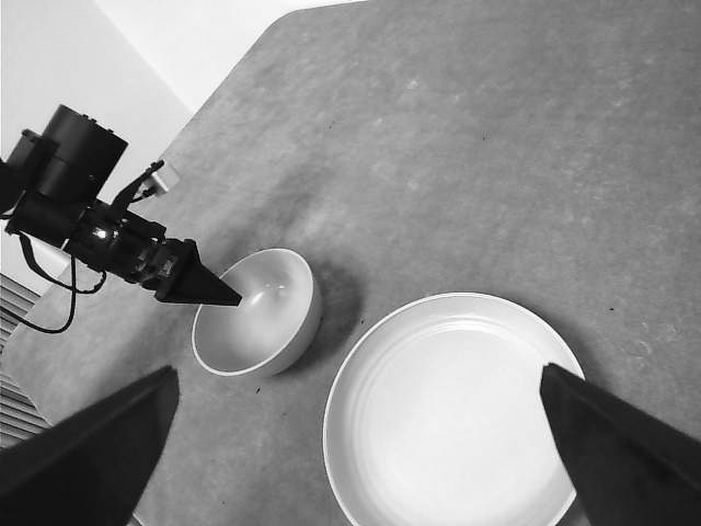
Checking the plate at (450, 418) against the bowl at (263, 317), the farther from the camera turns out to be the bowl.
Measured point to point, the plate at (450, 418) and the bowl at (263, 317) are 9.0 in apart.
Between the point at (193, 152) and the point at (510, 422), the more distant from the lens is the point at (193, 152).
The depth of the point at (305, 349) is 18.0 in.
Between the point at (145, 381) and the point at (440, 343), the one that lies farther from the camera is the point at (440, 343).
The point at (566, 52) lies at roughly 22.4 in from the camera.
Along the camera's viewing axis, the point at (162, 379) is 4.5 in out.
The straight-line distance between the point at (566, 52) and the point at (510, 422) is 17.0 in.
